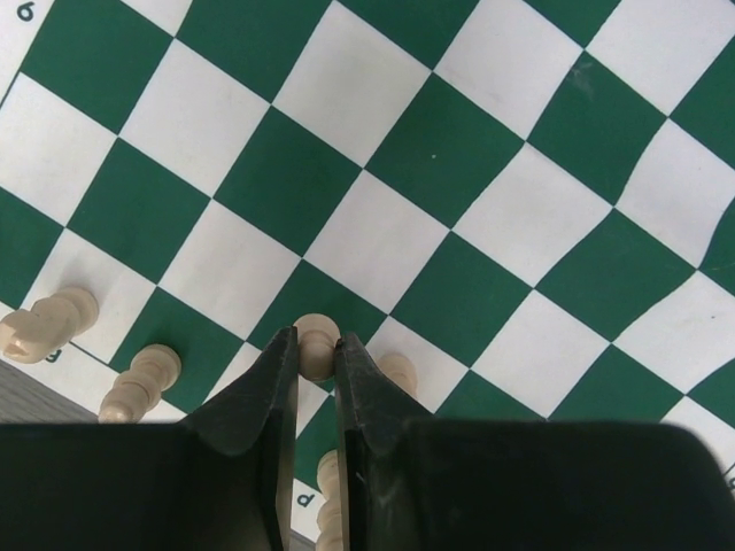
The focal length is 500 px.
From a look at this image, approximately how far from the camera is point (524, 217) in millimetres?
175

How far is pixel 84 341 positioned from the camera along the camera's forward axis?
0.172 metres

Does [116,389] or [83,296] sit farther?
[83,296]

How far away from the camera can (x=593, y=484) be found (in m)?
0.033

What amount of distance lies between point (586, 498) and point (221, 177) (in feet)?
0.506

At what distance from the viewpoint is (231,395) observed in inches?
3.57

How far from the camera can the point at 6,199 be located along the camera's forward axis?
159 mm

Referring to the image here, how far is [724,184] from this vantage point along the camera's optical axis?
18.0cm

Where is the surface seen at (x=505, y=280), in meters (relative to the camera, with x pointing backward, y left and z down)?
(-0.181, -0.048, 0.002)

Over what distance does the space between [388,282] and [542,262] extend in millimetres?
54

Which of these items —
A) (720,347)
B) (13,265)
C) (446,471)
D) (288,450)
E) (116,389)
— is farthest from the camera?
(720,347)

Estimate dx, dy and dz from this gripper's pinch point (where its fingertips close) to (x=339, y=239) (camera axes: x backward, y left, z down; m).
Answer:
(-0.024, -0.006, -0.032)

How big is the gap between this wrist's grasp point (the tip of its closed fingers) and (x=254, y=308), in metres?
0.037

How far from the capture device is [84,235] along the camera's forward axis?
0.164 m

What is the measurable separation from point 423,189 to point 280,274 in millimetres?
57

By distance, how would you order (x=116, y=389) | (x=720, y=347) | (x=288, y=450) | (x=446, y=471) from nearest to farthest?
(x=446, y=471)
(x=288, y=450)
(x=116, y=389)
(x=720, y=347)

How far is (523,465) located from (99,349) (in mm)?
177

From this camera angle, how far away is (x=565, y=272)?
0.181 metres

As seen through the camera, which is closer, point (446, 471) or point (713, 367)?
point (446, 471)

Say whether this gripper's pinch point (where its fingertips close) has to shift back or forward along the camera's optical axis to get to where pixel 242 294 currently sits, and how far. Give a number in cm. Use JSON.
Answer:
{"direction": "forward", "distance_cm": 2.5}

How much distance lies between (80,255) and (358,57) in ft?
0.380

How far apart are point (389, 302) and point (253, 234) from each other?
0.054 m

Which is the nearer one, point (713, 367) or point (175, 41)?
point (175, 41)

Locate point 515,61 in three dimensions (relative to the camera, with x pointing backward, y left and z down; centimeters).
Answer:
(-16.5, -4.7, -6.9)

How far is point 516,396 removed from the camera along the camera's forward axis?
7.49 inches

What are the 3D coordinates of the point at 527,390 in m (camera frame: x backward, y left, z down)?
(-0.190, -0.059, 0.043)

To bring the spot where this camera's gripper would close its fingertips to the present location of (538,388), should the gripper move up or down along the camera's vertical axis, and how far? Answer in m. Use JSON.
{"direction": "down", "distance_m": 0.022}
